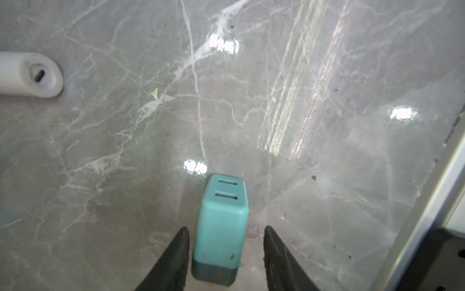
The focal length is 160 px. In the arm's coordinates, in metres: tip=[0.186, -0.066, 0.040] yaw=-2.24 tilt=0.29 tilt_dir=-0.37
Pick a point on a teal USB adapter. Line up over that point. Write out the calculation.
Teal USB adapter: pixel (221, 221)
Where the gripper would land: (227, 235)
Gap right in the image ≈ -0.003 m
Gap up in the image ≈ 0.014 m
Image right, in the arm's axes = (cos(yaw), sin(yaw)) = (cos(-2.24), sin(-2.24)) = (-0.620, -0.784)
Image up, in the arm's axes = (-sin(yaw), cos(yaw)) = (0.784, -0.620)
Move = gap right × image right + gap up × image up = -0.003 × (-0.620, -0.784) + 0.014 × (0.784, -0.620) = (0.013, -0.006) m
New position = tip + move = (0.186, -0.066) + (0.013, -0.006) = (0.199, -0.072) m
Length of the move = √(0.013² + (-0.006)²) = 0.014 m
Lined up to begin with (within 0.02 m)? 0.014 < 0.02, so yes
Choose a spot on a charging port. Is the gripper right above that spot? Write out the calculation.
Charging port: pixel (40, 76)
Where the gripper would land: (227, 235)
Gap right in the image ≈ -0.119 m
Gap up in the image ≈ 0.087 m
Image right, in the arm's axes = (cos(yaw), sin(yaw)) = (cos(-2.24), sin(-2.24)) = (-0.620, -0.784)
Image up, in the arm's axes = (-sin(yaw), cos(yaw)) = (0.784, -0.620)
Move = gap right × image right + gap up × image up = -0.119 × (-0.620, -0.784) + 0.087 × (0.784, -0.620) = (0.142, 0.039) m
New position = tip + move = (0.186, -0.066) + (0.142, 0.039) = (0.328, -0.027) m
Length of the move = √(0.142² + 0.039²) = 0.147 m
Lined up (within 0.02 m)? 0.147 ≥ 0.02, so no
